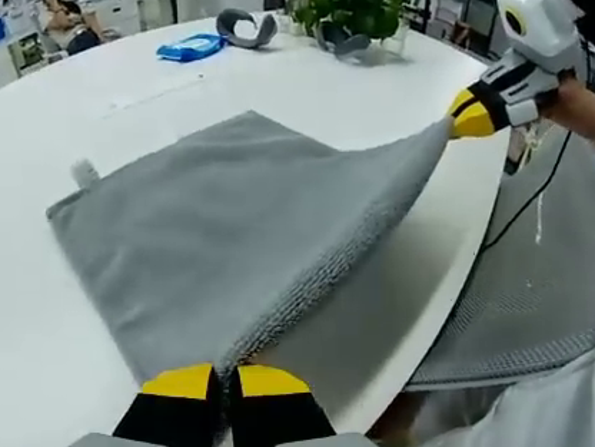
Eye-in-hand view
closer to camera: the spot at (386, 278) or the spot at (149, 123)?
spot at (386, 278)

Is the spot at (331, 103) or is the spot at (219, 231) the farther one from the camera?
spot at (331, 103)

Distance from camera to the spot at (263, 232): does it exceed 50cm? Return a boolean.
false

